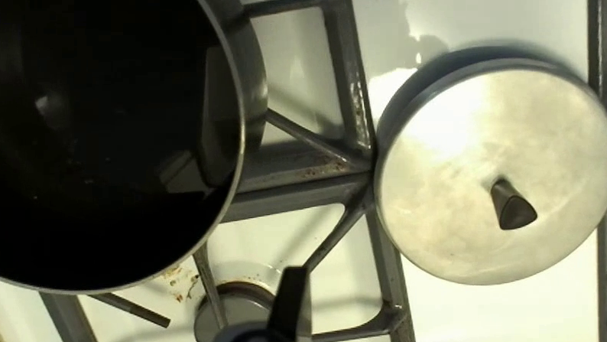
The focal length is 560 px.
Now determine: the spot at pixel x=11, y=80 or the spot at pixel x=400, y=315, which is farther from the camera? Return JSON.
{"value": "spot at pixel x=400, y=315"}
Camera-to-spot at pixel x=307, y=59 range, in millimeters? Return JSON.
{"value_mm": 367}
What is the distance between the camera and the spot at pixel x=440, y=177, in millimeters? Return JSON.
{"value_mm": 337}
